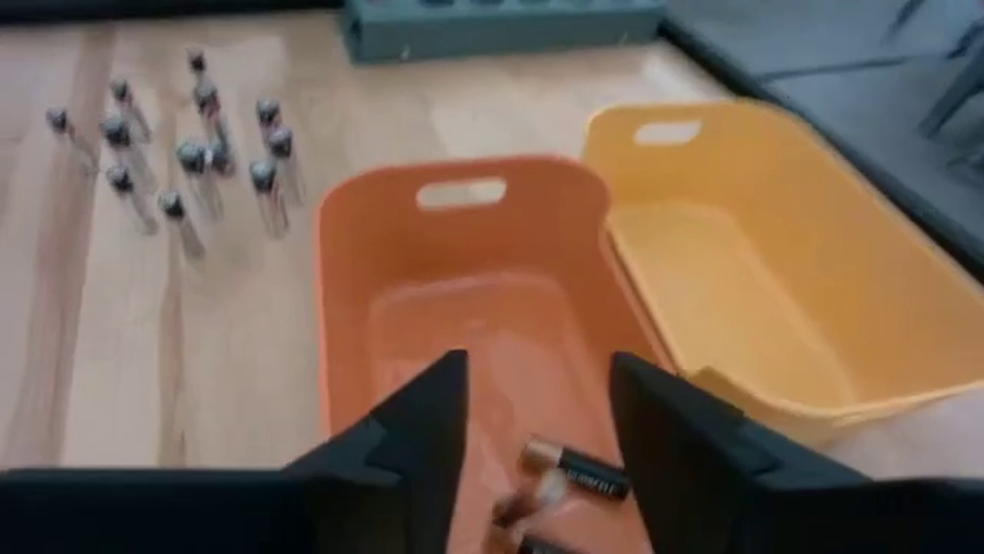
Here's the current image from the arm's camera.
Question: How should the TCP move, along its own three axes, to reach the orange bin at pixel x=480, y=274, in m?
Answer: left by 0.020 m, then down by 0.046 m, then forward by 0.184 m

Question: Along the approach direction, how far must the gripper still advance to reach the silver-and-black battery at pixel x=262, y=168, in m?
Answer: 0.182 m

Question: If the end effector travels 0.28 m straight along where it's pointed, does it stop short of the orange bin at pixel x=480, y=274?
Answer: no

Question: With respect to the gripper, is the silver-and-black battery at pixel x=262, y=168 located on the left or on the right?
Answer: left

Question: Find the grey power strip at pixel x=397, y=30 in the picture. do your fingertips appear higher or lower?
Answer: lower

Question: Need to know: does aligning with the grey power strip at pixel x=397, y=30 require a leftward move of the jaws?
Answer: yes

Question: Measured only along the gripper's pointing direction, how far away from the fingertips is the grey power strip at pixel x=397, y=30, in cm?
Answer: 39.2 cm

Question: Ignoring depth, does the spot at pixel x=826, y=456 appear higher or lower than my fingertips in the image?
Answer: lower

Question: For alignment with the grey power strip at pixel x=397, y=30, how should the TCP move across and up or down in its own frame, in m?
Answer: left by 0.098 m, then up by 0.108 m

